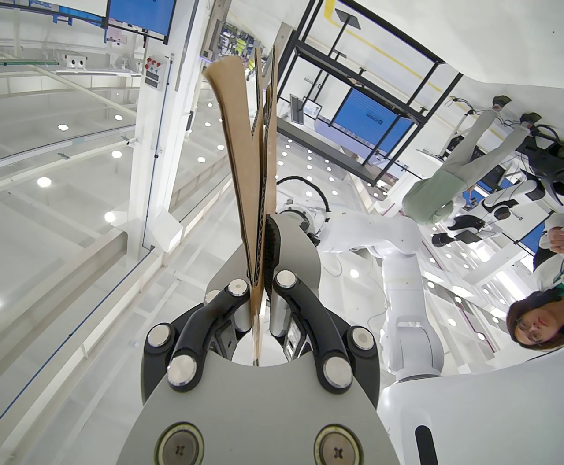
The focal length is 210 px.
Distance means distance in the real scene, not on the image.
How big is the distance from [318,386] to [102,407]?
10.626 feet

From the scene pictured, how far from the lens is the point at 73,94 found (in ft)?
13.418

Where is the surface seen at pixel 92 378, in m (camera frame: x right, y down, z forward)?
(-1.881, 1.610, 2.266)

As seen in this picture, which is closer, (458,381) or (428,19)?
(428,19)

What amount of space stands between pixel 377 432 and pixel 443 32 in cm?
46.7

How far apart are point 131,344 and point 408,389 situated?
3171mm

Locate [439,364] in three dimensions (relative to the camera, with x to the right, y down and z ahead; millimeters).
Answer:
(363, 274, 407)

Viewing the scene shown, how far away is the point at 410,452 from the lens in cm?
27.9

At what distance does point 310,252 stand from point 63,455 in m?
3.288

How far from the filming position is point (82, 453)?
1.847m

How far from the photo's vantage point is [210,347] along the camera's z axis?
0.236ft

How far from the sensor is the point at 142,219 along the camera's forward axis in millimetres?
3561

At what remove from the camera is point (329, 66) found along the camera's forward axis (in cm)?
101.1

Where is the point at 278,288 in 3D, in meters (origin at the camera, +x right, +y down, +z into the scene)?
(0.005, 0.023, 0.085)

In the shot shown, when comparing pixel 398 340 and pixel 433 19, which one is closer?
pixel 433 19

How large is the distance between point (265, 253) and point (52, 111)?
20.122 feet

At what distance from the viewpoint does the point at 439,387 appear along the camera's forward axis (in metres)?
0.318

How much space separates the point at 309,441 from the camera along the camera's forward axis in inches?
1.86

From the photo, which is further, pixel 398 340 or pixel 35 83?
pixel 35 83

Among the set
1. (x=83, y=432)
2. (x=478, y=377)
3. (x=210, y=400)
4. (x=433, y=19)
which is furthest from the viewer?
(x=83, y=432)

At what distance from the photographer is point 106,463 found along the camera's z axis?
186.9 cm

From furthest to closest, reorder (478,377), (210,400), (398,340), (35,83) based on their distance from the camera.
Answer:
(35,83) > (398,340) > (478,377) > (210,400)
